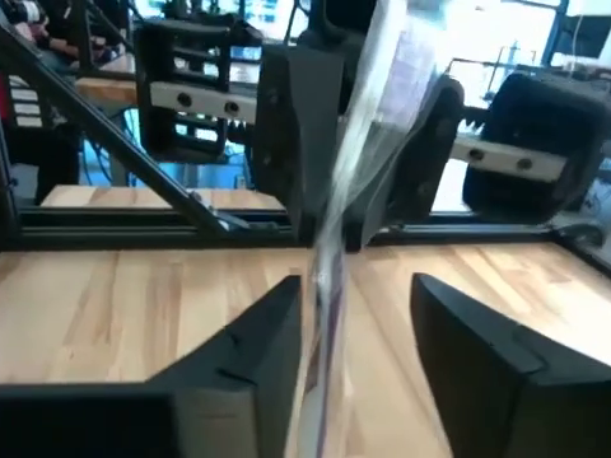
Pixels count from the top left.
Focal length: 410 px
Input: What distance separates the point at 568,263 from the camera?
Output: I'd estimate 54.6 centimetres.
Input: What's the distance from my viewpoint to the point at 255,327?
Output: Around 7.4 centimetres.
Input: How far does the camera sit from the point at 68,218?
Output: Close to 48.5 centimetres.
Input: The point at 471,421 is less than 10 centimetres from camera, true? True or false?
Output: true
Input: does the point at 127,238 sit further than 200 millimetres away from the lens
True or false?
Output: true
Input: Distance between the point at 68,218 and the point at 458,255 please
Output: It comes to 47.9 centimetres.
